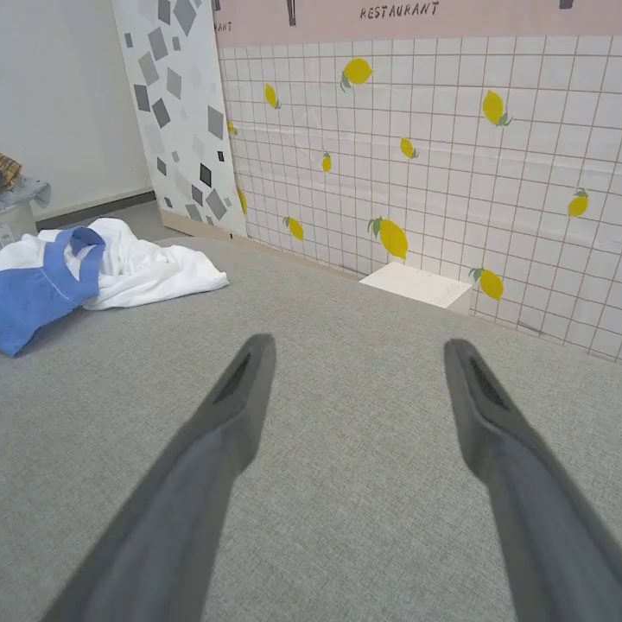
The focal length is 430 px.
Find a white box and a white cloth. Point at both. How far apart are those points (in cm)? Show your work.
White box: pixel (415, 283), depth ≈ 98.0 cm
White cloth: pixel (149, 273), depth ≈ 48.0 cm
Offset in the image plane ≈ 38.5 cm
Depth offset = 98.0 − 48.0 = 50.0 cm
Distance = √(offset in the image plane² + depth offset²) = √(38.5² + 50.0²) = 63.1 cm
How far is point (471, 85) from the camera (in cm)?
78.8
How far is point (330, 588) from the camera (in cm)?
20.5
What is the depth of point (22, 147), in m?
1.65
